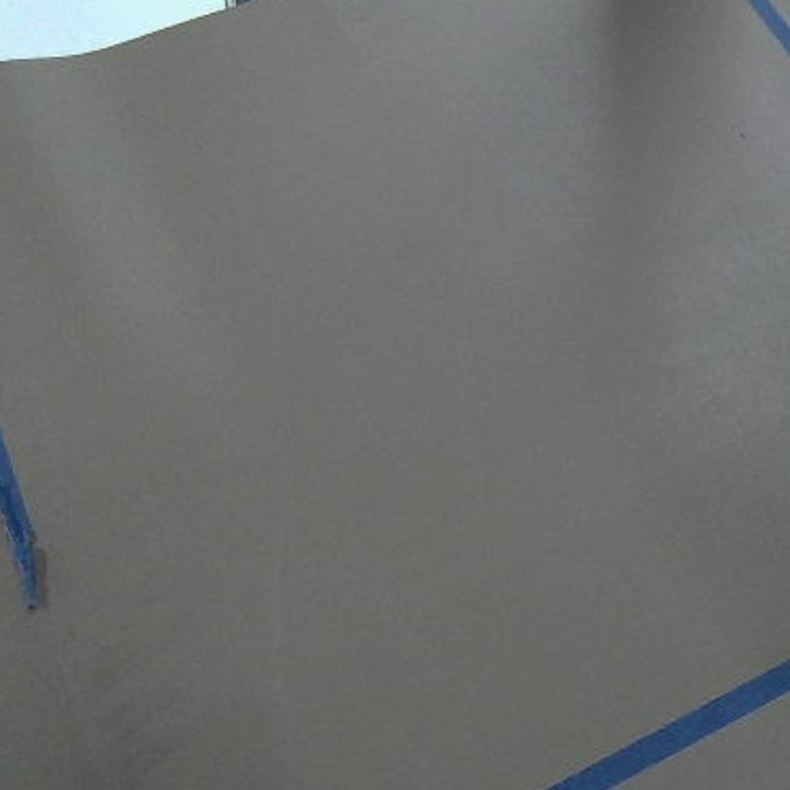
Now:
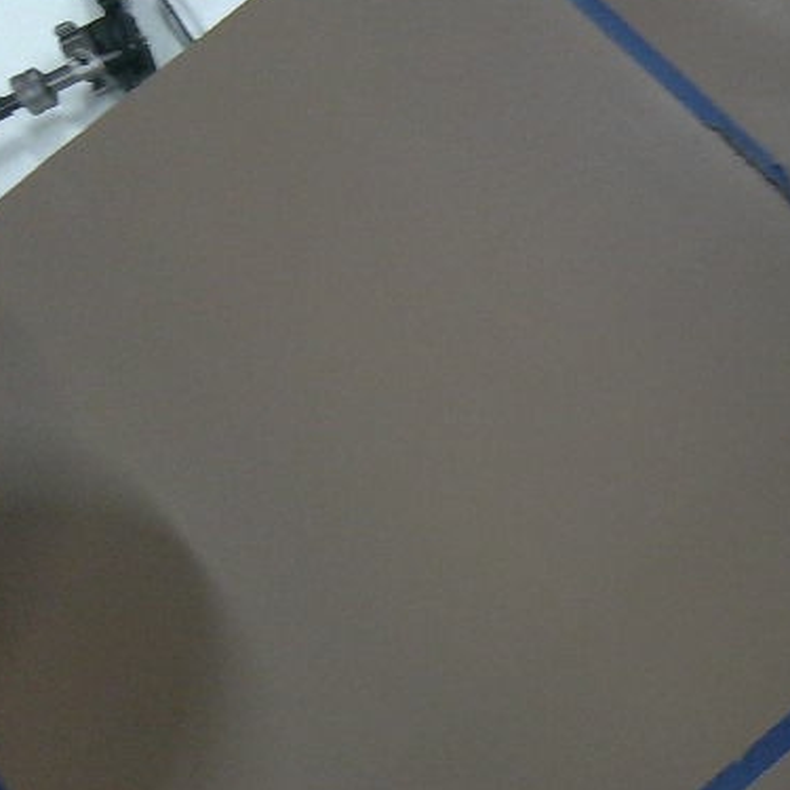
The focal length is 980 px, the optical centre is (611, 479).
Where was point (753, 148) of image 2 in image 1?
[19, 522]
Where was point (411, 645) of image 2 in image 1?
out of view
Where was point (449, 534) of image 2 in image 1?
out of view
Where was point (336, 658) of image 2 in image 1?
out of view
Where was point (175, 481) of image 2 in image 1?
out of view
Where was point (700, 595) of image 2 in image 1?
out of view
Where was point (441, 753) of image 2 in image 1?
out of view
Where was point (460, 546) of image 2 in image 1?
out of view
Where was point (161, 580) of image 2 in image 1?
out of view
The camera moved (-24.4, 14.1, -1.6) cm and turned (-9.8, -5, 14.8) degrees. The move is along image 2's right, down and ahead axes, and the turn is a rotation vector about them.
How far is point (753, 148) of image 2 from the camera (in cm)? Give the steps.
Match in image 1: (19, 522)
Lens distortion: small
Without the rotation = (19, 522) rotated by (9.8, 5, -14.8) degrees = (140, 490)
Parallax in x = 140 - 753 = -613 px
Pixels from centre = 140 - 611 = -471 px
Depth = (focal length * move right - pixels from centre * move ahead) / parallax = (980 * (-24.4) - (-471) * (-1.6)) / (-613) = (-23912 - 753.6) / (-613) = -24665.6 / (-613) = 40.2 cm
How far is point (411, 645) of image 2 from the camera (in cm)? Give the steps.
Match in image 1: out of view, so can't triangulate
Estimated depth: about 37.6 cm
